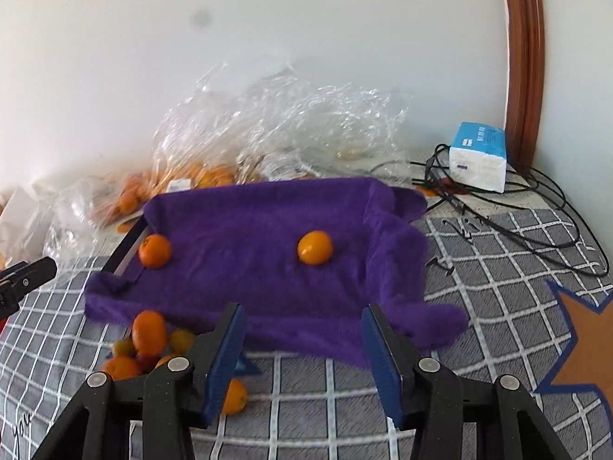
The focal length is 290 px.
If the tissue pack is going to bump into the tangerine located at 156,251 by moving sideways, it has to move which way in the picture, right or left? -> left
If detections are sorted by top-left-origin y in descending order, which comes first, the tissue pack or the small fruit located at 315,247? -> the small fruit
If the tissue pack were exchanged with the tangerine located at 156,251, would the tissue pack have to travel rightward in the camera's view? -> no
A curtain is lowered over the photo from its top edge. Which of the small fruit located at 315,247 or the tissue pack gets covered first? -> the tissue pack
